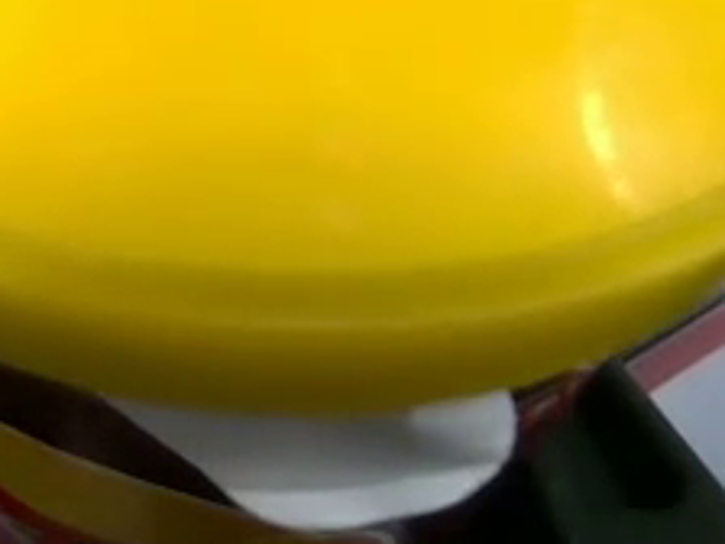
Check whether the distance from the camera to the spot at (66, 474) exceeds 4 cm. Answer yes or no. yes
Say whether the spot at (629, 526) sits closer to the lens than the spot at (409, 59) does. Answer yes or no. no
Report the depth value at the spot at (681, 532). about 8.1 cm
What's the length of the vector from the spot at (409, 59) to the spot at (66, 474)? about 3.2 cm
